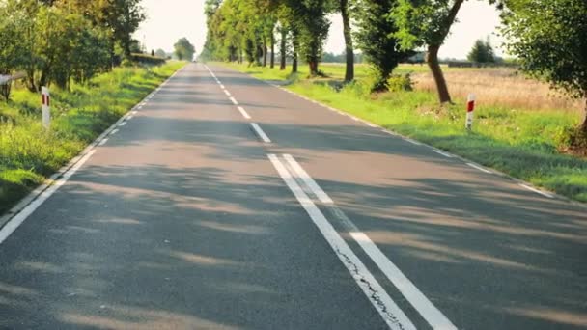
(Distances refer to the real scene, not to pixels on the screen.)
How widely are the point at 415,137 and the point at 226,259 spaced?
32.2 feet

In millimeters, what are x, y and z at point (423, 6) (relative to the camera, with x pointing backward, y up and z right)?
(-18391, 4961, 4056)

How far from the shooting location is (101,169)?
8984mm

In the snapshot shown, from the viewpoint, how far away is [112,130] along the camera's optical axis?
1370cm

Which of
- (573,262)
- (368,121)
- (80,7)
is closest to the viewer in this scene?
(573,262)

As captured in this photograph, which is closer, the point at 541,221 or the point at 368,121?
the point at 541,221

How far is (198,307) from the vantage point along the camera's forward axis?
13.1ft

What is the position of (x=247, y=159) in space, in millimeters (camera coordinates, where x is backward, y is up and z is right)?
(-9992, 90, -778)

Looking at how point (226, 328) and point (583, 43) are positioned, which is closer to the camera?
point (226, 328)

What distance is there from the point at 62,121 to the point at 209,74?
1711 inches

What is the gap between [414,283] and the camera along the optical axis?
14.8 feet

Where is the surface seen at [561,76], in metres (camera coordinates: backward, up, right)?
(-12.26, 1.84, 5.58)

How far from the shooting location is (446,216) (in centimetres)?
659

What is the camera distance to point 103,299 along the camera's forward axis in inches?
161

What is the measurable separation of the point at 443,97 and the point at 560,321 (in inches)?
670

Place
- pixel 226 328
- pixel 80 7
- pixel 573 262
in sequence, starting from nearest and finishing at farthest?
pixel 226 328
pixel 573 262
pixel 80 7

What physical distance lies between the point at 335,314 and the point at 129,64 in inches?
2218

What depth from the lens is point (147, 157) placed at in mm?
10023

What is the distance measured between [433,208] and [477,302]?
9.32ft

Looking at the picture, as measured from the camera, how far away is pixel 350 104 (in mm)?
22594

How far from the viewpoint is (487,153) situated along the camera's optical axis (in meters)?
11.2

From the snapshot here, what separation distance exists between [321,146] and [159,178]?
4412mm

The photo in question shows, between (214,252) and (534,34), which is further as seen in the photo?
(534,34)
